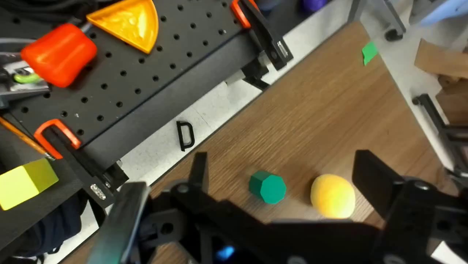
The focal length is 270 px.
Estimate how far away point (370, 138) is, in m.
0.450
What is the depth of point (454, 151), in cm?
128.8
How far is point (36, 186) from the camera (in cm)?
24.5
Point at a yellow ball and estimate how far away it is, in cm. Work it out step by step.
Position in the image: (332, 191)
Endpoints: (310, 196), (354, 196)
Size in the image = 354 - 310 = 44 px
True size ~ 5.9 cm
Depth = focal length * true size / size in the image = 270 * 5.9 / 44 = 36.2 cm
